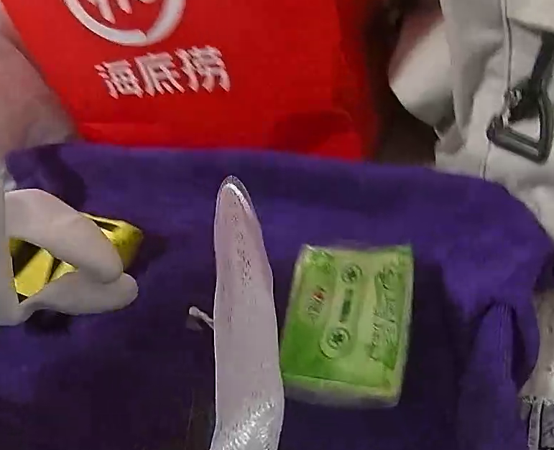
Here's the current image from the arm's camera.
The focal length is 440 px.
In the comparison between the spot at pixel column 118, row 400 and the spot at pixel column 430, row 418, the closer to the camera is the spot at pixel column 430, row 418.
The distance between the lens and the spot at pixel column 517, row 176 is 7.7 inches.
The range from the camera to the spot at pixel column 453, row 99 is 8.5 inches.
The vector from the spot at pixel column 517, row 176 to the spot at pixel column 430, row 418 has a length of 4.8 inches.
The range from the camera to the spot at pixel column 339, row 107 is 9.1 inches.
